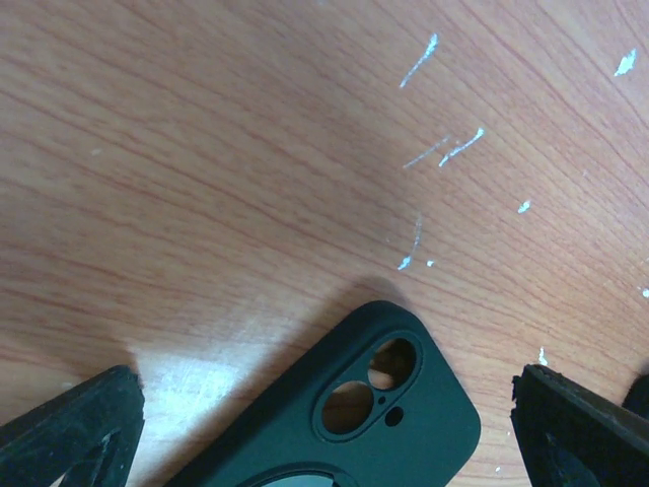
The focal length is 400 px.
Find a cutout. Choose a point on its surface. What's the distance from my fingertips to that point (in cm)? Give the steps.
Where the fingertips would meet: pixel (326, 390), depth ~ 9.5 cm
Cutout: pixel (348, 406), depth ~ 11.6 cm
Ahead = object depth - fingertip depth = 11.6 - 9.5 = 2.1 cm
Right of the fingertips ~ 0.7 cm
Down from the fingertips ~ 1.3 cm
Total distance = sqrt(ahead**2 + right**2 + down**2) = sqrt(2.1**2 + 0.7**2 + 1.3**2) = 2.6 cm
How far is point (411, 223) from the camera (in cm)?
12.3
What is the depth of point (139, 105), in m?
0.086
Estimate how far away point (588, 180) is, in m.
0.155
